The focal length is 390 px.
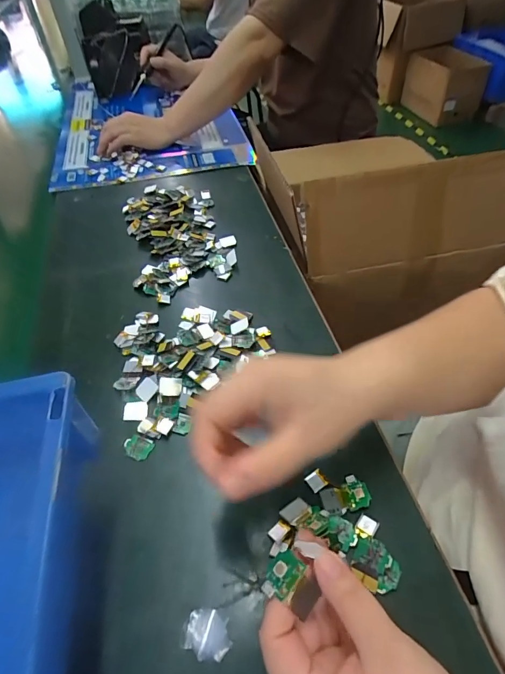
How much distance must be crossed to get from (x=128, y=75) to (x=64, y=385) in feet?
3.280

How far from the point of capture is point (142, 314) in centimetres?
45.7

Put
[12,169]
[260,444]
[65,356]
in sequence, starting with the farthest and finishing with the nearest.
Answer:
[12,169]
[65,356]
[260,444]

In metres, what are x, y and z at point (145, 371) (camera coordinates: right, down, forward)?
(-0.110, 0.035, 0.396)

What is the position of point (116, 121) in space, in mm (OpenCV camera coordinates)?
(-244, -386, 692)

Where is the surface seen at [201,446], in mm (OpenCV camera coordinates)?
(-28, 60, 211)

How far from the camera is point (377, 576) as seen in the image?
27.9 cm

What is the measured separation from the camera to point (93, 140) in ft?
2.582

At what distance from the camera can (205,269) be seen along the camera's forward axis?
0.512m

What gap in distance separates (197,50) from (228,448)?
208.7 centimetres

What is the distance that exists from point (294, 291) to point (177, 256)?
0.549 feet

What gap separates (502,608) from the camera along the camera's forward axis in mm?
271

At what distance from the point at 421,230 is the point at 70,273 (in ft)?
1.688

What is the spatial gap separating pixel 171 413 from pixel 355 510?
0.605 feet

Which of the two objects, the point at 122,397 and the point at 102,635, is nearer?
the point at 102,635

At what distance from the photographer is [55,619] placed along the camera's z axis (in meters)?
0.259

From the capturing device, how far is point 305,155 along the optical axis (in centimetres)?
81.9

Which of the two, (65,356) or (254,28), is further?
(254,28)

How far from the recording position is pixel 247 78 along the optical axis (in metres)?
0.783

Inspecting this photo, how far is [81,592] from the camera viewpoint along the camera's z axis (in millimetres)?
272

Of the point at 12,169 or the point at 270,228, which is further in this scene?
the point at 12,169

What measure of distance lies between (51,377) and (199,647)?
20.3 cm

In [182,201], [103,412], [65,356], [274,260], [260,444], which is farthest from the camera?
[182,201]
